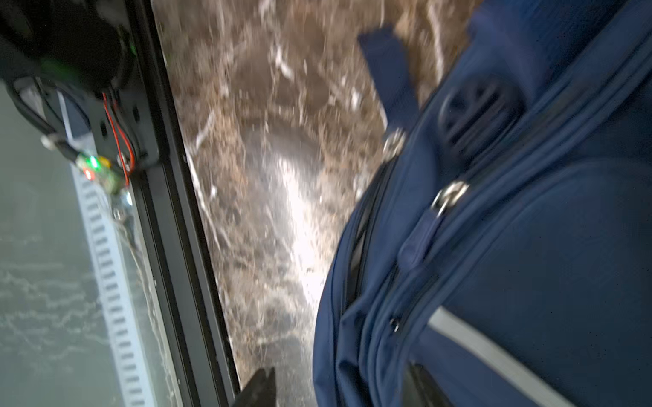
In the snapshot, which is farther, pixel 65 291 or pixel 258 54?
pixel 65 291

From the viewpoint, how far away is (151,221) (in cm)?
27.9

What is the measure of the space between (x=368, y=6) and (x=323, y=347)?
0.760 feet

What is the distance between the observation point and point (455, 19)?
207mm

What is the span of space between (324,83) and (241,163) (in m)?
0.093

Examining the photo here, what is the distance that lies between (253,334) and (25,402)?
0.300 metres

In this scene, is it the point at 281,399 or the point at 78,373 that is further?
the point at 78,373

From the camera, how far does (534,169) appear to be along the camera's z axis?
0.115 m

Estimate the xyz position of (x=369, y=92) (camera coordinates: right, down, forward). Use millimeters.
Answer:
(34, -79, 223)

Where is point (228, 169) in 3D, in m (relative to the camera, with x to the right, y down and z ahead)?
(-0.085, -0.027, 0.258)

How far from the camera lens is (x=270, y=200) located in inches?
9.68

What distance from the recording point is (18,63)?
0.648 ft

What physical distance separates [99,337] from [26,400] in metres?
0.136

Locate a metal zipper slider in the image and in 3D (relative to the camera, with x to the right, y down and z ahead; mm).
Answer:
(448, 196), at (57, -3, 130)

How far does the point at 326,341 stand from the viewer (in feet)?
0.577

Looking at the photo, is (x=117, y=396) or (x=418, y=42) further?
(x=117, y=396)

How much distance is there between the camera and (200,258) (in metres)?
0.264

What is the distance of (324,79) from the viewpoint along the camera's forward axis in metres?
0.233
